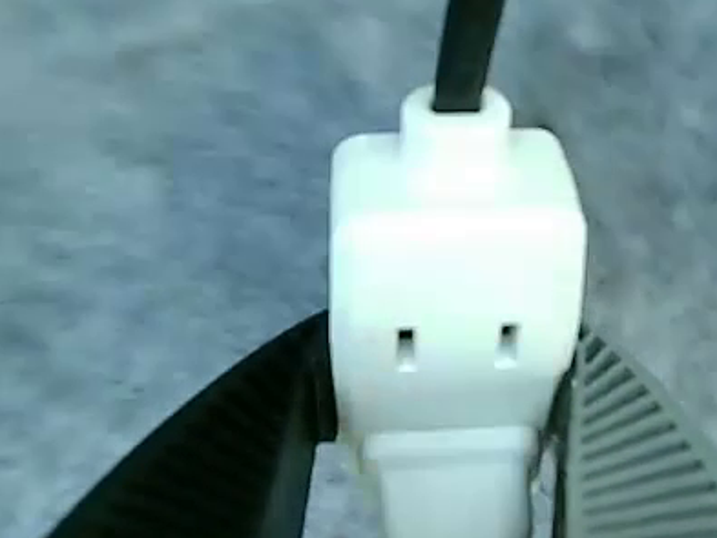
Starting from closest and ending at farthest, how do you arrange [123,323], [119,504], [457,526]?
1. [119,504]
2. [457,526]
3. [123,323]

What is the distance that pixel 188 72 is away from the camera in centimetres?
11.3

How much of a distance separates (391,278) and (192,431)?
31mm

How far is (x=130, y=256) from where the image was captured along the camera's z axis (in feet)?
0.431

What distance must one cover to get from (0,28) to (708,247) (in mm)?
110

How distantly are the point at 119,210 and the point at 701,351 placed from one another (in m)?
0.101

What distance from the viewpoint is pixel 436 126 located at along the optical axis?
0.096 m

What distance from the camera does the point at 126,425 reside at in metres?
0.153

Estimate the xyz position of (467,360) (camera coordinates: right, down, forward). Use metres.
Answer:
(0.014, 0.012, 0.106)

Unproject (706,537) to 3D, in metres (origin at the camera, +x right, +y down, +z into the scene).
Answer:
(0.035, 0.027, 0.083)

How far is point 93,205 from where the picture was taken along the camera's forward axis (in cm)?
12.6

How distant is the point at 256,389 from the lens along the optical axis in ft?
0.365

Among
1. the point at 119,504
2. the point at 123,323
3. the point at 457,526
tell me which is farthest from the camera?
the point at 123,323

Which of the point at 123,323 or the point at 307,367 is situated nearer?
the point at 307,367

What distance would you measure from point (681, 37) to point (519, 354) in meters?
0.050

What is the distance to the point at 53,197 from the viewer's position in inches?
4.92

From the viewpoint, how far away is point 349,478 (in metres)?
0.161

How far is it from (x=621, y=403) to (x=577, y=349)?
0.011 m

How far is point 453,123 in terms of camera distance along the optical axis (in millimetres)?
95

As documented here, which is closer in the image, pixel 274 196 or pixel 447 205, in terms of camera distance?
pixel 447 205

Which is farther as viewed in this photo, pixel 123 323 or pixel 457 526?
pixel 123 323

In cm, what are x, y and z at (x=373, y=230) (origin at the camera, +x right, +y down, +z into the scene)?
(0.2, -0.5, 9.7)

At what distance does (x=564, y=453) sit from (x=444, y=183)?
3.5cm
